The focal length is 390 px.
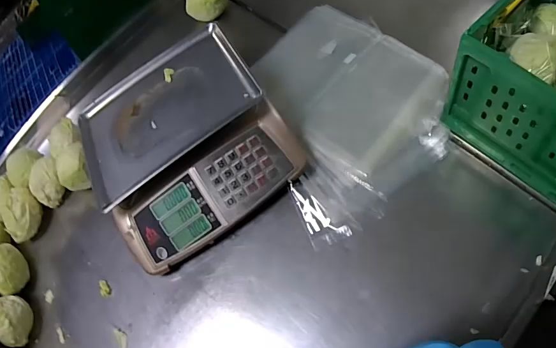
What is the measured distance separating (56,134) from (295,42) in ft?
1.903

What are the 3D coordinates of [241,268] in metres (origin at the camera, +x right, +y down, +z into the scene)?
(-0.066, 0.154, 0.641)

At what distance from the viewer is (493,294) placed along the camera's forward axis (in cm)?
51.2

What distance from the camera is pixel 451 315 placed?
20.40 inches

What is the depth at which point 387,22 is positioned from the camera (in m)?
1.348

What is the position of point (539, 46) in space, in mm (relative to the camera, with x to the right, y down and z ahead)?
(440, -226, 542)

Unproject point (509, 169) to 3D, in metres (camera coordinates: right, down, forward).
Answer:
(0.381, -0.006, 0.573)

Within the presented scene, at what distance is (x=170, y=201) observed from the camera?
0.640m

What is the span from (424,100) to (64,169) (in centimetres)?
72.7

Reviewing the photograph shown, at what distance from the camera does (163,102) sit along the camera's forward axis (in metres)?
0.680

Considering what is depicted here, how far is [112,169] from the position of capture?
65.3 cm

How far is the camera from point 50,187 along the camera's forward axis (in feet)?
2.511

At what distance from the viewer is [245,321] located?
606mm

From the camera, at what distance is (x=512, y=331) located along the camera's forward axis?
0.459 metres
